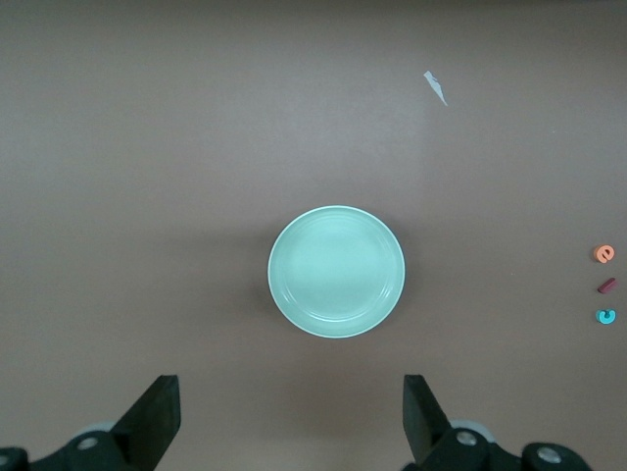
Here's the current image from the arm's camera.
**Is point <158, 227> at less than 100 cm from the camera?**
yes

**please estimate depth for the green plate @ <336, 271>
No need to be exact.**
Relative to the camera, the green plate @ <336, 271> sits at a depth of 57 cm.

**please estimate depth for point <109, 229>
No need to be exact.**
Relative to the camera, point <109, 229> sits at a depth of 57 cm.

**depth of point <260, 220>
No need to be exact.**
The camera sees point <260, 220> at a depth of 56 cm.

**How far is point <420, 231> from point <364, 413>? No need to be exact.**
A straight line from point <420, 231> to point <364, 413> would be 31 cm long.

